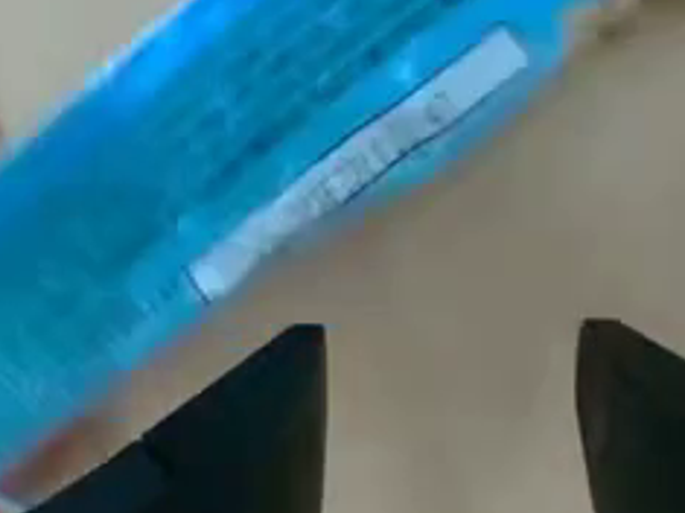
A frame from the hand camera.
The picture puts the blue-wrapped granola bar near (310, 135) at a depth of 10.3 centimeters.
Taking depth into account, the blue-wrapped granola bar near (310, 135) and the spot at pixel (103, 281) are 3.0 centimeters apart.
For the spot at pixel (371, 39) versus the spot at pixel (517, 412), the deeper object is the spot at pixel (517, 412).
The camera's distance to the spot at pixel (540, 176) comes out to 11.3 centimeters.
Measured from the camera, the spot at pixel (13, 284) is 11.1 centimeters away.
